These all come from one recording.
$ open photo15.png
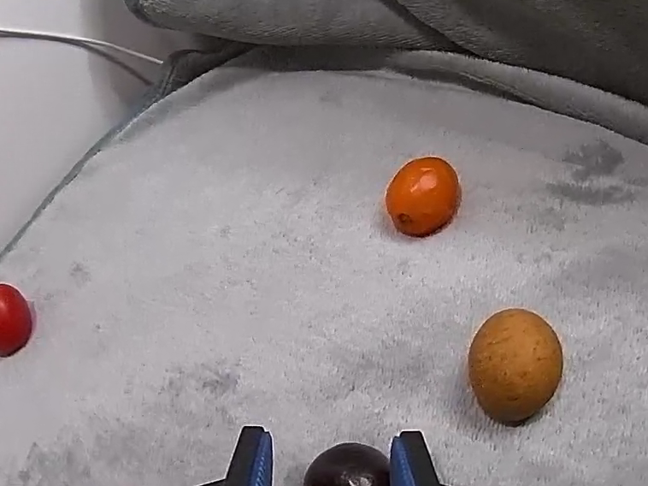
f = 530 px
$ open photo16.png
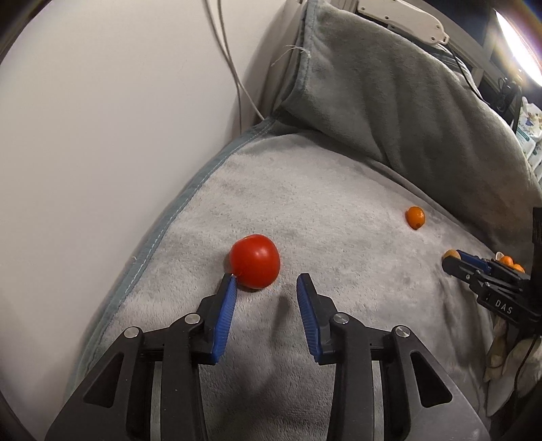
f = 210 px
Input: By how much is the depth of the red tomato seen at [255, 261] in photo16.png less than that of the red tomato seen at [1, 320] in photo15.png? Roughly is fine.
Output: 11 cm
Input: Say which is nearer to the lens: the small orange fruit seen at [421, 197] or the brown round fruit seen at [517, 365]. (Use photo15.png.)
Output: the brown round fruit
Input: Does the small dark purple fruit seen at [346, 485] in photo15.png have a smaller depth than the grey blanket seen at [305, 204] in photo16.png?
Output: yep
